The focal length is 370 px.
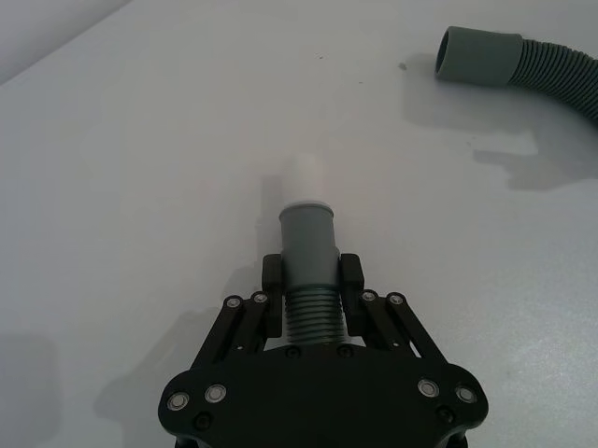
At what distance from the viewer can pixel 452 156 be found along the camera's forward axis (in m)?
0.20

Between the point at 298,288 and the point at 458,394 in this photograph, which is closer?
the point at 458,394

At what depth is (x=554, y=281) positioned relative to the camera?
182 millimetres

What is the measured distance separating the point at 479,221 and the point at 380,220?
0.177 ft

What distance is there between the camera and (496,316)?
17.0 cm

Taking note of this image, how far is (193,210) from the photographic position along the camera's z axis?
18.3 cm

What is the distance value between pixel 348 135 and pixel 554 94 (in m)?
0.14

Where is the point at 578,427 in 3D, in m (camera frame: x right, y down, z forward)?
(0.119, 0.086, 0.155)

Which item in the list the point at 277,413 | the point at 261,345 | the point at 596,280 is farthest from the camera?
the point at 596,280

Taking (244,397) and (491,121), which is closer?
(244,397)

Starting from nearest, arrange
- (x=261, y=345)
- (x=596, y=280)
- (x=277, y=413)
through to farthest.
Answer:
(x=277, y=413)
(x=261, y=345)
(x=596, y=280)

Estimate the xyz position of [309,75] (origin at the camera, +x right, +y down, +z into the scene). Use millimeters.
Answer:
(7, -88, 215)

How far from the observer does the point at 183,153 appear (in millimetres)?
193

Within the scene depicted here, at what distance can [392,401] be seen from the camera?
0.298ft

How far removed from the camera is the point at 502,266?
0.594ft

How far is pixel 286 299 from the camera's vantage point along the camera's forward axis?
0.15 meters

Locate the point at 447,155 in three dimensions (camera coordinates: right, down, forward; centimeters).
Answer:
(8.3, -3.9, 20.4)

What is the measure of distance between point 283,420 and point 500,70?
0.737 ft

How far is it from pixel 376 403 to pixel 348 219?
100 mm

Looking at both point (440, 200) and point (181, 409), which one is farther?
point (440, 200)

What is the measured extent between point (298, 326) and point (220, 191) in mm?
81

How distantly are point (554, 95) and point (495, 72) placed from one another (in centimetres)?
4.8

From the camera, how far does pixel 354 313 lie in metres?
0.14
